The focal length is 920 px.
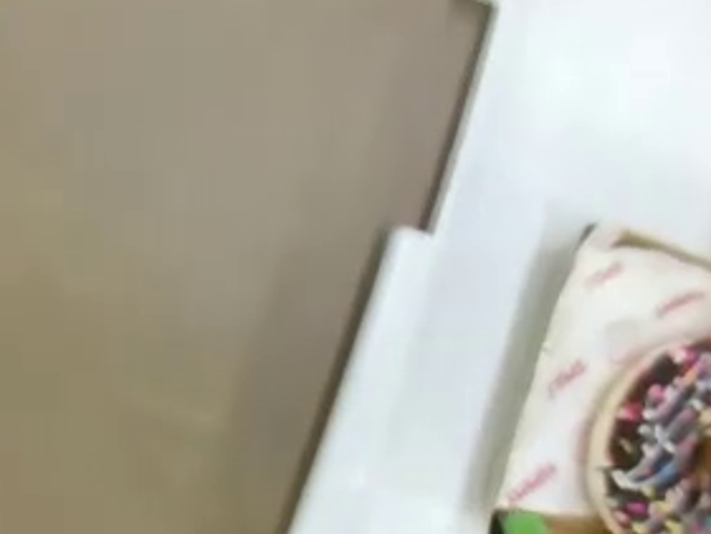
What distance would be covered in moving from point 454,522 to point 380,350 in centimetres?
8.3

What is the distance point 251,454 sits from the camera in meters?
0.357

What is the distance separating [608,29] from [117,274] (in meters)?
0.234

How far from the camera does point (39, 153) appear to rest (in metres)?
0.335

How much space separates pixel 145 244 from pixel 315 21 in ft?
0.367

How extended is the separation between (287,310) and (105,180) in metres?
0.087

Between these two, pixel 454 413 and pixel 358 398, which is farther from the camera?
pixel 454 413

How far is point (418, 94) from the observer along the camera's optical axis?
0.373 m

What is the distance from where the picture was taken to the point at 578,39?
1.263 feet

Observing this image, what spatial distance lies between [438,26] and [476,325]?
12.3 centimetres

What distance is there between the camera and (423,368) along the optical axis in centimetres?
36.5

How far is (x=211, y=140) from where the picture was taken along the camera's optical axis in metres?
0.352

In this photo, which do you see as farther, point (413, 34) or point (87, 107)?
point (413, 34)

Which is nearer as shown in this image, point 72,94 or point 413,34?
point 72,94

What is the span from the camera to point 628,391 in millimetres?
366

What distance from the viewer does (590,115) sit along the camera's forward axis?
38.6 cm

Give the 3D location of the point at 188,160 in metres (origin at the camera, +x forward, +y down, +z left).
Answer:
(0.350, -0.041, 0.064)

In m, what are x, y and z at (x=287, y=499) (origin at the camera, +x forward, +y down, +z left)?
(0.361, 0.093, 0.026)

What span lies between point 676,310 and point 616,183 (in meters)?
0.059

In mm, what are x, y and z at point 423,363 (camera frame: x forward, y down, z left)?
(365, 38, -28)

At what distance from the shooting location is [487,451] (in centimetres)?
37.3
